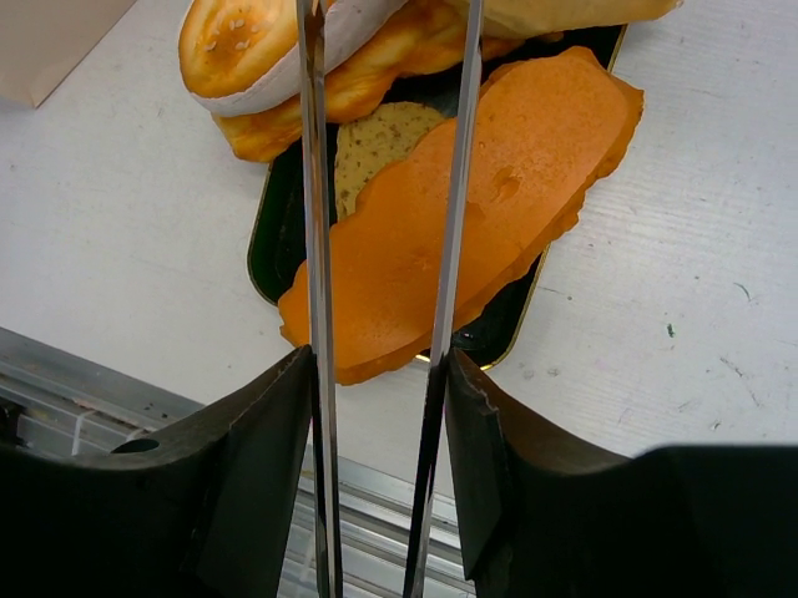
1. Considering only the image, should the orange long loaf near 557,118 be slid left or right to align with the gripper?
[1] left
[2] right
1
2. Is the black tray near 486,339 to the right or left of the gripper in the image?
[1] right
[2] left
1
3. From the orange long loaf near 557,118, is the black tray near 486,339 down or up in the frame?
[1] up
[2] down
2
